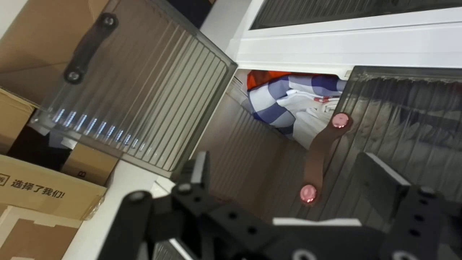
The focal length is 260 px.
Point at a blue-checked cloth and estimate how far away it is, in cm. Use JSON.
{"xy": [323, 86], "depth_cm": 36.3}
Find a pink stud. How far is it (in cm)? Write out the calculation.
Location: (308, 190)
Endpoints: (306, 202), (309, 184)
Span in the image = √((309 - 306)² + (202 - 184)²) = 18 px
Actual span ≈ 1.6 cm
Depth = focal length × actual span / span in the image = 260 × 1.6 / 18 = 23.1 cm
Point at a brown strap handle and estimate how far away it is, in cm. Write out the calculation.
Location: (339, 125)
Endpoints: (301, 200), (340, 113)
Span in the image = √((340 - 301)² + (200 - 113)²) = 95 px
Actual span ≈ 9.2 cm
Depth = focal length × actual span / span in the image = 260 × 9.2 / 95 = 25.2 cm
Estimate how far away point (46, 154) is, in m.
0.961
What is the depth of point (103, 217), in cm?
102.0
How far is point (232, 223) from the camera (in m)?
0.088
